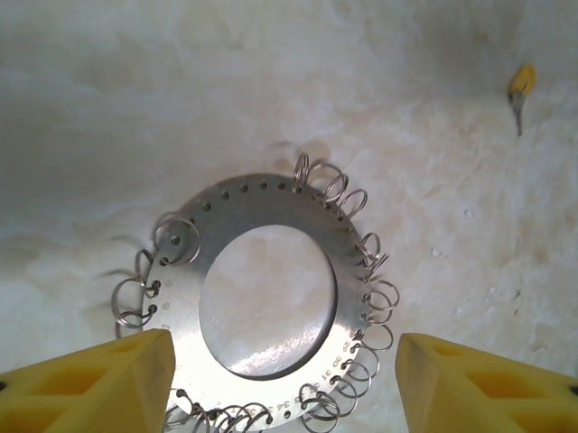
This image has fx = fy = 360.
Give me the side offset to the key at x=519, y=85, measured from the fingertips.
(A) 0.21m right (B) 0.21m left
(A)
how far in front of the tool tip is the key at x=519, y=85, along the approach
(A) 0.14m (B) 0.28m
(B)
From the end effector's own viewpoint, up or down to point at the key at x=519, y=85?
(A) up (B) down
(A)
